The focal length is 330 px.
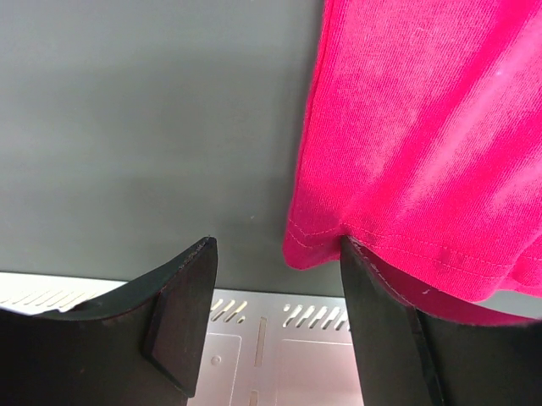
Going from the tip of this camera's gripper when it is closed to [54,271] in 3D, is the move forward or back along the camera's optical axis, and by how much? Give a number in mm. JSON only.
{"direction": "forward", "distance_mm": 32}

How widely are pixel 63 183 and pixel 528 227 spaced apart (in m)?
0.192

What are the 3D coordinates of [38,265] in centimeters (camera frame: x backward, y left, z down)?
(-17.9, 12.9, 3.4)

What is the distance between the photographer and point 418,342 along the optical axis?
6.6 centimetres

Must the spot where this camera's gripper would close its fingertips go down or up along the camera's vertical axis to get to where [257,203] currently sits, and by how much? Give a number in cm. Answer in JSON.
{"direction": "up", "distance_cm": 1.9}

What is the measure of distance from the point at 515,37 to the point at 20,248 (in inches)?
8.96

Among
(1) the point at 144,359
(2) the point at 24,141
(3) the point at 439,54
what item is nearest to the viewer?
(1) the point at 144,359

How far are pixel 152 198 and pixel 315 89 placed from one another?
0.272 ft

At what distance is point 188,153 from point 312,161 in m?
0.048

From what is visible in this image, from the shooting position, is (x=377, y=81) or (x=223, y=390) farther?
(x=223, y=390)

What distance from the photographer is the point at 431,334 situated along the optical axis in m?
0.060

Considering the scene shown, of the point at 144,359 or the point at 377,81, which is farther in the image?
the point at 377,81

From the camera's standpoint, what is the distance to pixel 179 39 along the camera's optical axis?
103 mm

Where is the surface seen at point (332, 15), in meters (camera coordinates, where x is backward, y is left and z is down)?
(-0.094, -0.016, -0.054)

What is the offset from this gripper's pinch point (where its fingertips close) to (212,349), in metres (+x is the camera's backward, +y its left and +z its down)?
(-0.001, 0.030, 0.048)

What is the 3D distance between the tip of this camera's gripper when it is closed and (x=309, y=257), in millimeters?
16

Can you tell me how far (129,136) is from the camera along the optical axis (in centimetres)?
12.6

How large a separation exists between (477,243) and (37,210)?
19.5cm

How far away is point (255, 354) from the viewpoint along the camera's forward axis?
0.148 meters

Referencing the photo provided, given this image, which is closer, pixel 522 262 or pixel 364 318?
pixel 364 318

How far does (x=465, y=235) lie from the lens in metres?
0.134

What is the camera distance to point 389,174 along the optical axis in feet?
0.407

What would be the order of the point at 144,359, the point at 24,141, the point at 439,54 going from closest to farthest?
1. the point at 144,359
2. the point at 439,54
3. the point at 24,141

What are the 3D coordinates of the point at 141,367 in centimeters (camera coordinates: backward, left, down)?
(-7.1, 2.9, 3.6)

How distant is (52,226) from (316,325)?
0.450ft

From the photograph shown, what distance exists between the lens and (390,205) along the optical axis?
0.131 m

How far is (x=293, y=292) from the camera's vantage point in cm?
17.4
